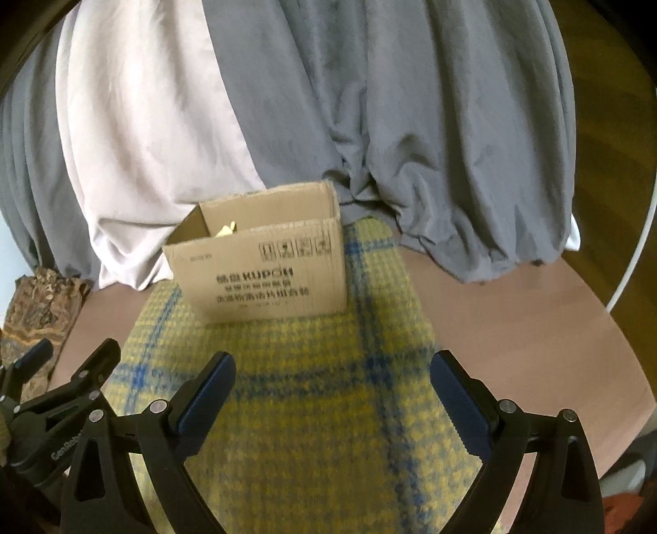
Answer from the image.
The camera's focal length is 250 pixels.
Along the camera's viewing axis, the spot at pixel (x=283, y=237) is 0.277 meters out.
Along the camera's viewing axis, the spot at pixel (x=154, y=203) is 0.420 meters out.
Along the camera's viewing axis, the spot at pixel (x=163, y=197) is 0.442 meters out.
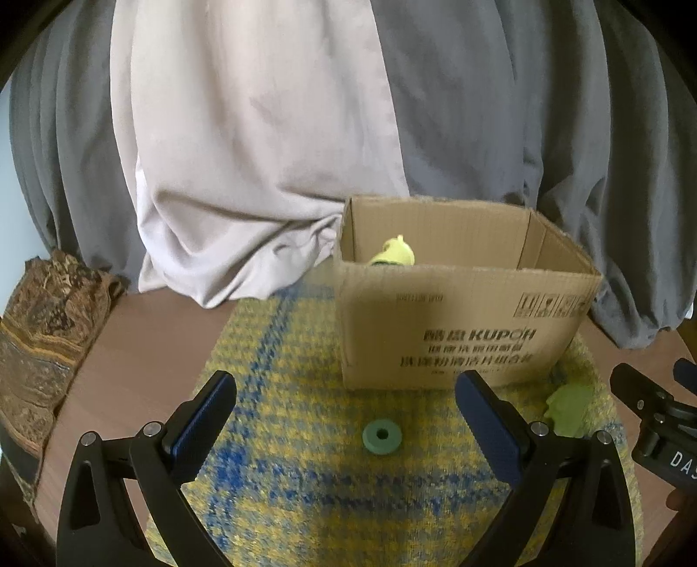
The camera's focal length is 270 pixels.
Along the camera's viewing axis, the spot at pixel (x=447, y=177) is 0.365 meters out.
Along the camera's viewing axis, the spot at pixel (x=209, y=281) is 0.358 meters out.
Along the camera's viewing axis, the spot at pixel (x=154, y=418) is 0.238 meters out.
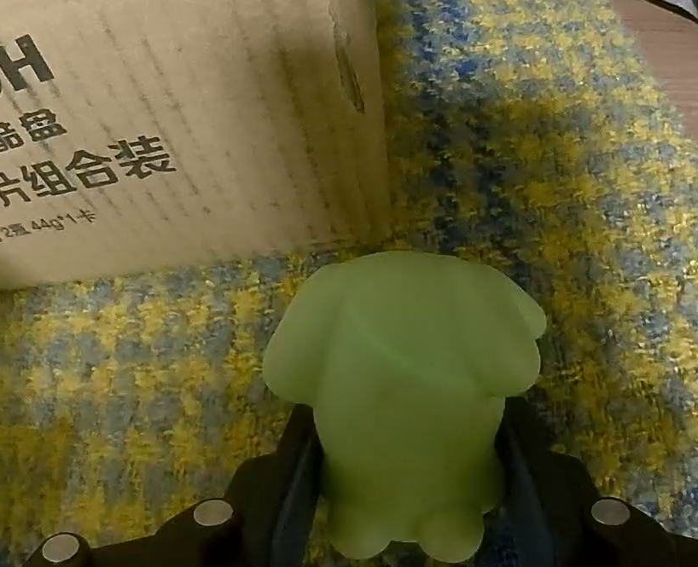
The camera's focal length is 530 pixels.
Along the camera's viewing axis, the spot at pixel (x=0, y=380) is 0.157 meters out.
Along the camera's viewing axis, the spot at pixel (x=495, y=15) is 0.212 meters out.
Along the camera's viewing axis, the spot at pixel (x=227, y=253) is 0.154 meters out.
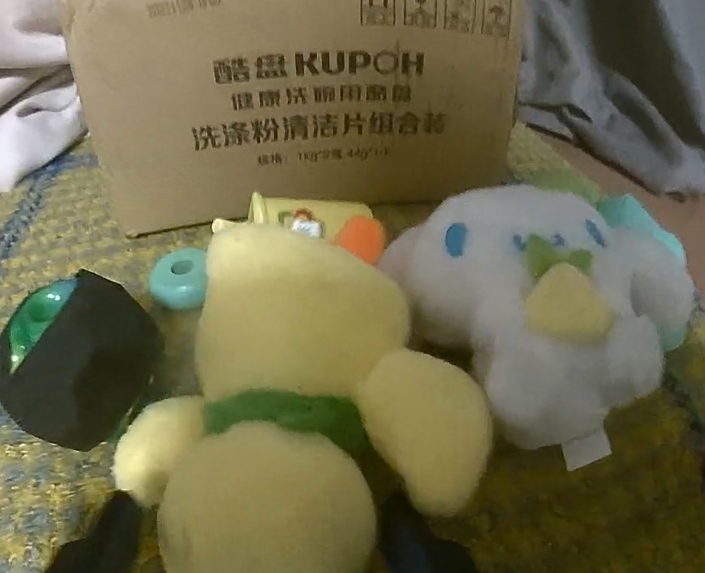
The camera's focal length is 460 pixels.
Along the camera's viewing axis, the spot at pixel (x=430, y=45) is 0.213 meters out.
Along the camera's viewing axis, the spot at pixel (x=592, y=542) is 0.126 meters out.
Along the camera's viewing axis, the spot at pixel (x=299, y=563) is 0.082 meters out.
